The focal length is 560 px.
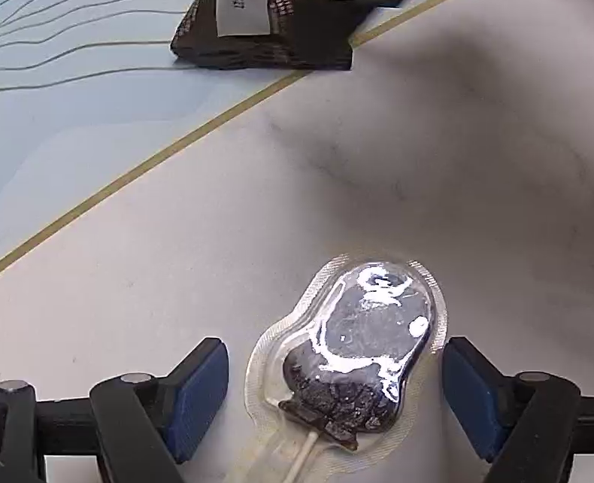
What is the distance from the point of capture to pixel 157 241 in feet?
0.596

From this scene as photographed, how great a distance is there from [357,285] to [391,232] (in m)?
0.022

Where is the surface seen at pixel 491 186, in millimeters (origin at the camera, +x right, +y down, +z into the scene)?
(67, -19, 187)

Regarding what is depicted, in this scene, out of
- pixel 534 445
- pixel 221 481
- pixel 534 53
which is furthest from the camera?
pixel 534 53

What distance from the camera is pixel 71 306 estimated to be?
0.176 metres

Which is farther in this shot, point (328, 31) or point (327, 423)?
point (328, 31)

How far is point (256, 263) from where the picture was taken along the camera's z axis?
0.589 feet

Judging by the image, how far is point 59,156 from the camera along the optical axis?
19.1cm

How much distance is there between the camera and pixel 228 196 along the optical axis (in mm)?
186

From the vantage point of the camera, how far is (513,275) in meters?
0.178

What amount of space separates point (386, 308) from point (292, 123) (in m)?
0.072

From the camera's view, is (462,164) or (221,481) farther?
(462,164)

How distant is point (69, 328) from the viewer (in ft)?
0.569

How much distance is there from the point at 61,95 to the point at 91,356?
0.325 feet

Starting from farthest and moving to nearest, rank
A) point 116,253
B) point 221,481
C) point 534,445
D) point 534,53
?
1. point 534,53
2. point 116,253
3. point 221,481
4. point 534,445

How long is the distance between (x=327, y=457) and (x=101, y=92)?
151mm

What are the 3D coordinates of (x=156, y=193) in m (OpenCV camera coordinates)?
(-0.048, -0.016, 0.187)

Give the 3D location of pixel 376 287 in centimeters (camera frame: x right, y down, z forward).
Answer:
(2.4, 1.4, 17.3)

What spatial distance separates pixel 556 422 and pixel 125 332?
13.4 centimetres

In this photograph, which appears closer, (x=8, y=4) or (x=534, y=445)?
(x=534, y=445)

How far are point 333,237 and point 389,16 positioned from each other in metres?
0.093

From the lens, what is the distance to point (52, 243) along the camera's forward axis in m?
0.181

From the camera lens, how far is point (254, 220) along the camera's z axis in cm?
18.4
